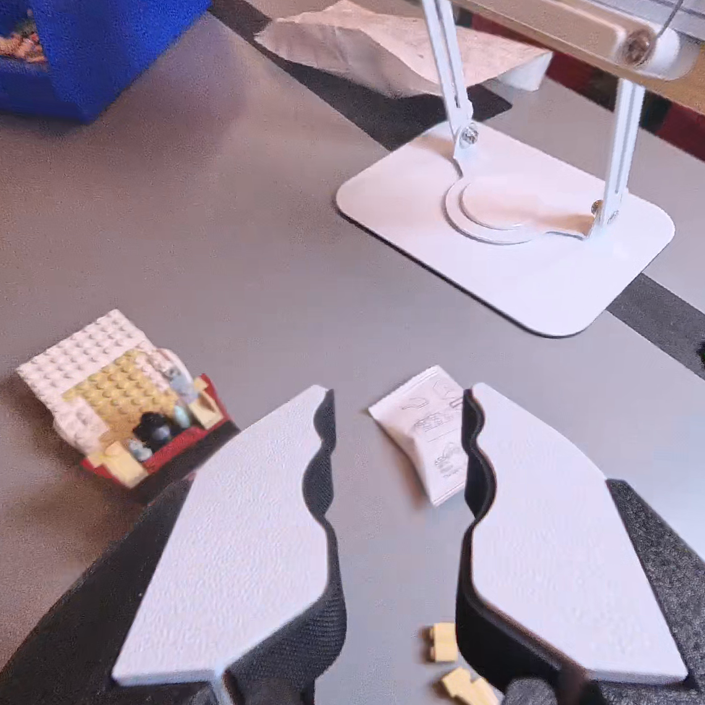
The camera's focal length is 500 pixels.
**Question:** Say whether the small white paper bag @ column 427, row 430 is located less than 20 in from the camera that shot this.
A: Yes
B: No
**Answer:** A: Yes

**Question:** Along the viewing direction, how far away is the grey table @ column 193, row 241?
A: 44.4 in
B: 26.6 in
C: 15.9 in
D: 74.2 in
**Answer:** C: 15.9 in

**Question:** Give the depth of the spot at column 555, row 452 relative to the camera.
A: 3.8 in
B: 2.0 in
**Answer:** A: 3.8 in

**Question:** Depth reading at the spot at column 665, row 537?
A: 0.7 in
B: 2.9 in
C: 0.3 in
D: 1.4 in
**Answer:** B: 2.9 in

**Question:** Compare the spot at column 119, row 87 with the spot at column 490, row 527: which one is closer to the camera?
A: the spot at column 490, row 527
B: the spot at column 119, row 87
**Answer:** A: the spot at column 490, row 527

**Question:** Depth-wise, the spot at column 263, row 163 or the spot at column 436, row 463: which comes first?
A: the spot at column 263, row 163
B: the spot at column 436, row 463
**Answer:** B: the spot at column 436, row 463

